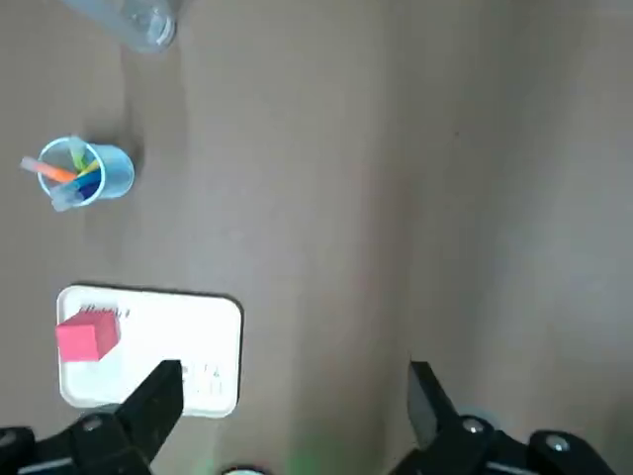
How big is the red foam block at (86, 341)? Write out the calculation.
True size ≈ 8.1 cm
Edges: (85, 310), (88, 360)
Size in pixels = √((88 - 85)² + (360 - 310)²) = 50 px
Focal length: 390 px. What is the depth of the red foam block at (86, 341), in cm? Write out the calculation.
Distance = focal length × true size / size in pixels = 390 × 8.1 / 50 = 63.2 cm
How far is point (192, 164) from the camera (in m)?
0.60
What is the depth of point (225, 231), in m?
0.62
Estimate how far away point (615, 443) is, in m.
0.71
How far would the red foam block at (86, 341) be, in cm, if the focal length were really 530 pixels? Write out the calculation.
Distance = focal length × true size / size in pixels = 530 × 8.1 / 50 = 85.9 cm
